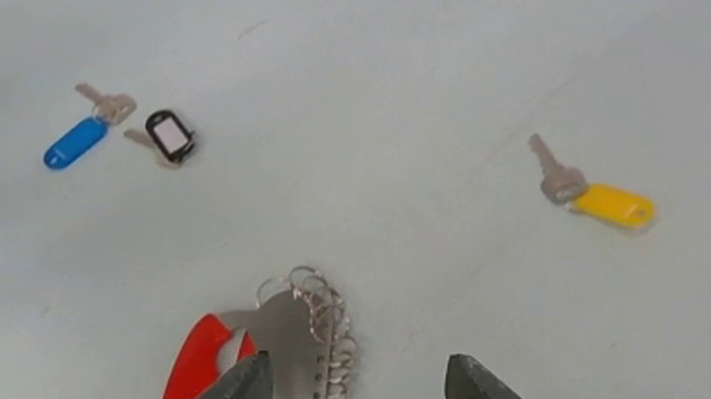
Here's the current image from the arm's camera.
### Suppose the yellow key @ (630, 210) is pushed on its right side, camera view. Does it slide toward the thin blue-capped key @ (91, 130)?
yes

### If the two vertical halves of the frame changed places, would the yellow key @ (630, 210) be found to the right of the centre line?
no

